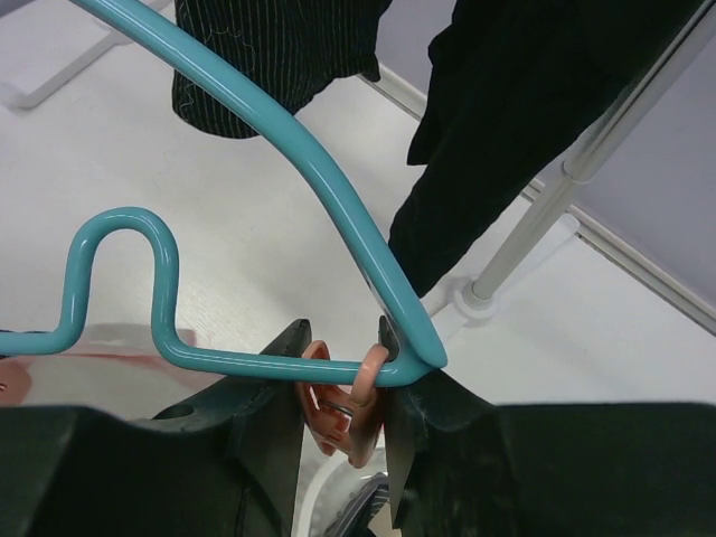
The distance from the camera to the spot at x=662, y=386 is 53cm.
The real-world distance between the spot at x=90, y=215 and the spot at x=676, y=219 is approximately 71cm.
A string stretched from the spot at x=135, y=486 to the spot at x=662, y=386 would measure 64cm.
